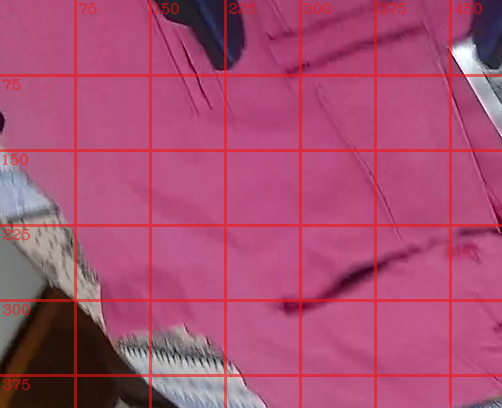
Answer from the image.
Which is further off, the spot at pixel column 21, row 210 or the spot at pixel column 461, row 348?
spot at pixel column 21, row 210

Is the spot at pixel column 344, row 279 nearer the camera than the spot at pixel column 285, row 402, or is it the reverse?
spot at pixel column 344, row 279

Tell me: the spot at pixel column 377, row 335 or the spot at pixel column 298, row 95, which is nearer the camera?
spot at pixel column 298, row 95

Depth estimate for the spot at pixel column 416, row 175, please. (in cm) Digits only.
15.1

